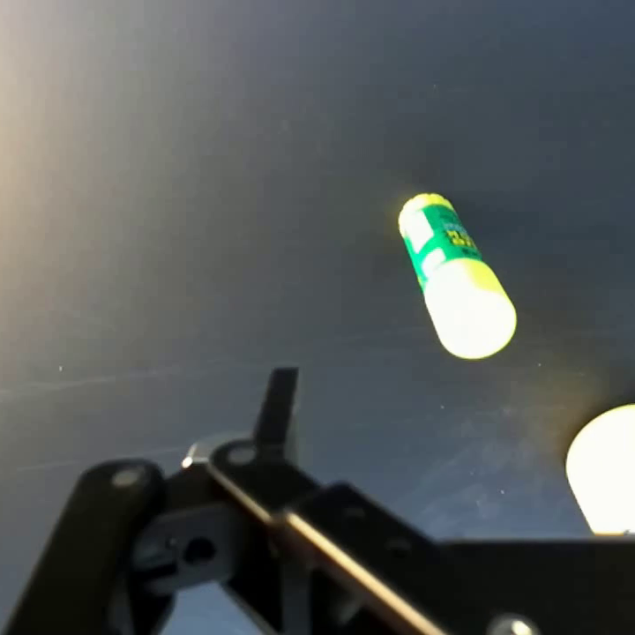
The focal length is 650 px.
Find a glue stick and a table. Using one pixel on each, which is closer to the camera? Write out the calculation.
Glue stick: at (454, 269), depth ≈ 27.4 cm
Table: at (143, 195), depth ≈ 33.5 cm
Depths: 27.4 < 33.5
Closer to the camera: glue stick
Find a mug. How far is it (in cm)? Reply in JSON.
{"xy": [623, 472], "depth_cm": 38.3}
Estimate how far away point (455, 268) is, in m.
0.274
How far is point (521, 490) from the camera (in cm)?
45.8
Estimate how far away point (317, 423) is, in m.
0.416
